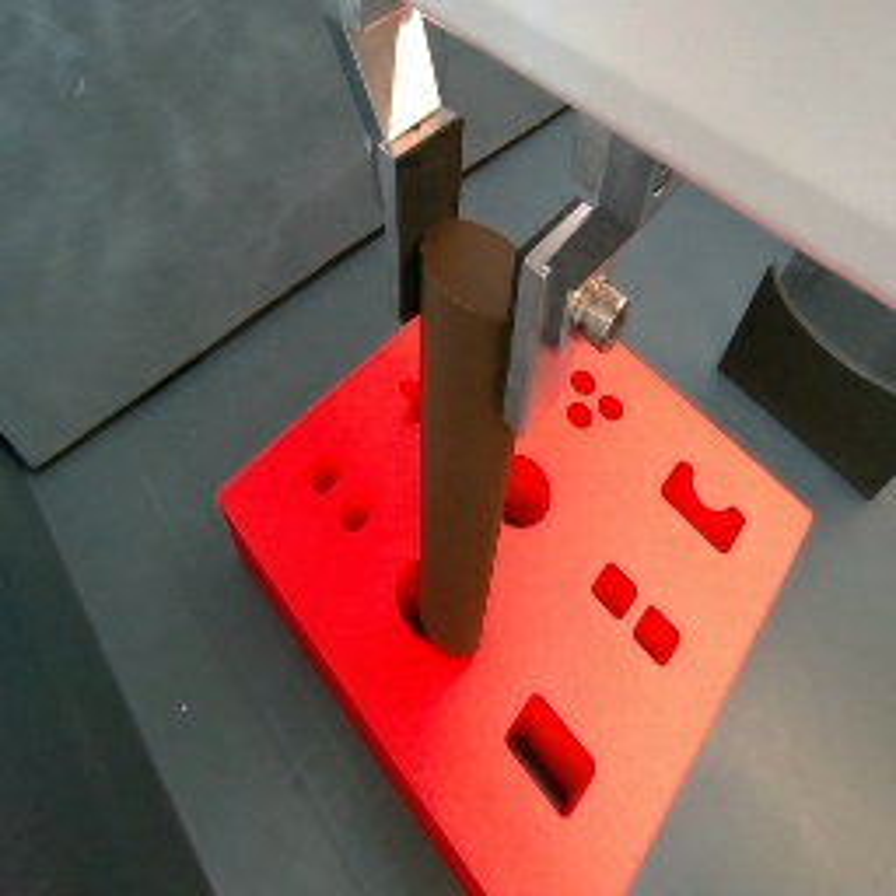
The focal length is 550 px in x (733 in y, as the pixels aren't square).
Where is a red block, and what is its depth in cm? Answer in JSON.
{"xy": [642, 554], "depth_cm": 28.2}
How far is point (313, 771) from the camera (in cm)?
27.4
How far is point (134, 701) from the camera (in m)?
0.285
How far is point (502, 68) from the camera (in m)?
0.490
